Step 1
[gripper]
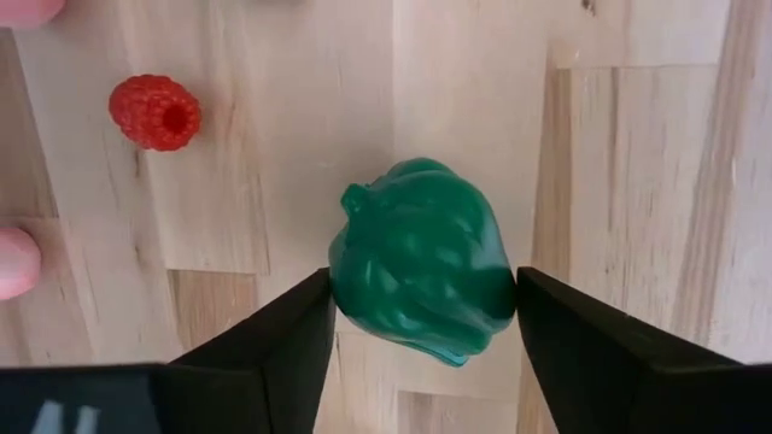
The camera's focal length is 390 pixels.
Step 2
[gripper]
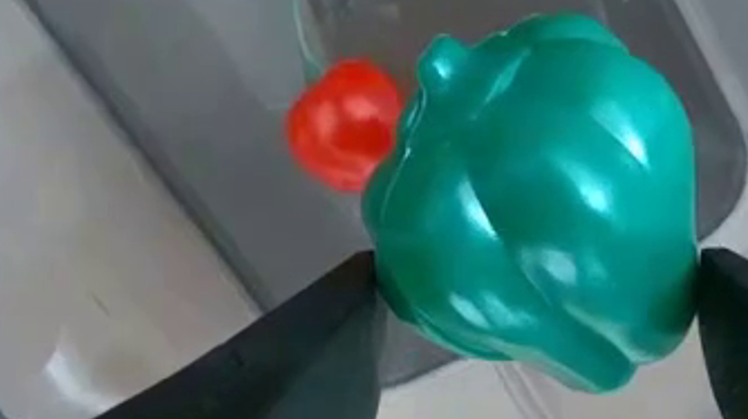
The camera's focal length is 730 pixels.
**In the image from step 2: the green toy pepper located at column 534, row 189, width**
It measures about 4.2 cm.

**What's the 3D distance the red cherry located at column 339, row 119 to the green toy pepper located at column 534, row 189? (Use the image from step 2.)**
About 7.0 cm.

